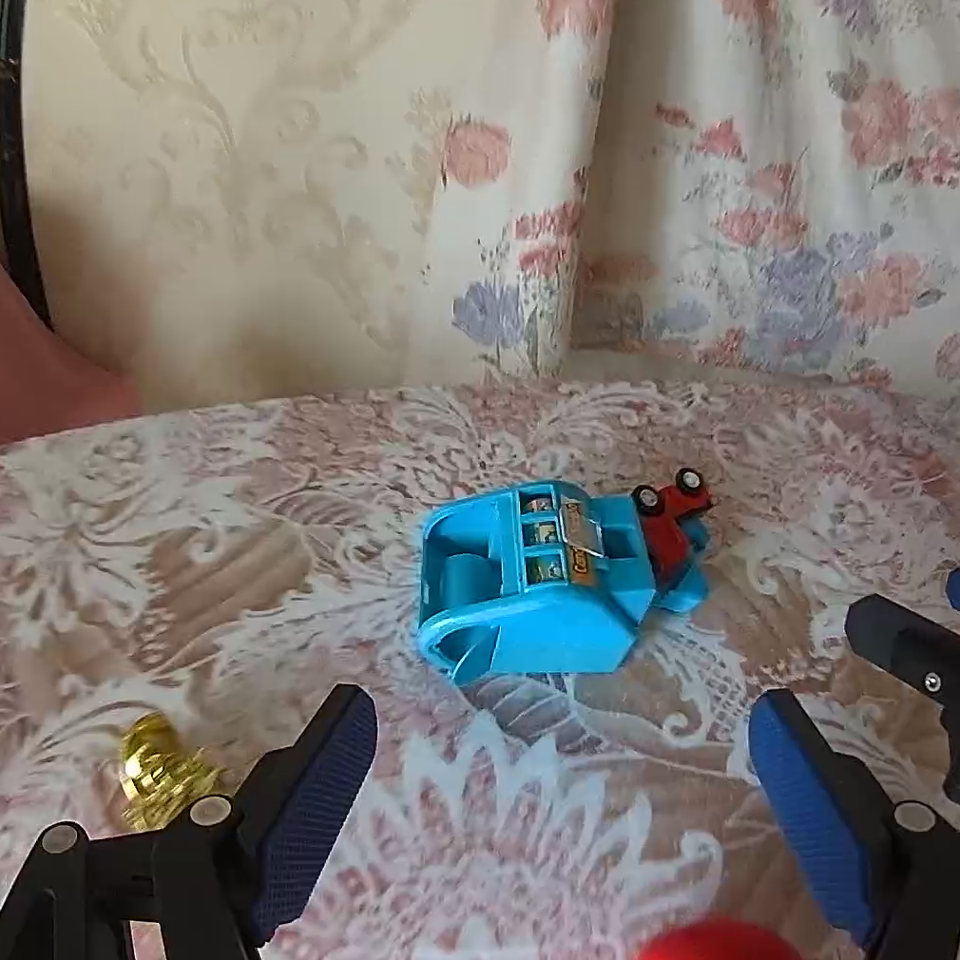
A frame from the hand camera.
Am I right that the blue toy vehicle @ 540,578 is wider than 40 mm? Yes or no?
yes

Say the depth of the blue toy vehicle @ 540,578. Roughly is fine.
It's 18 cm away.

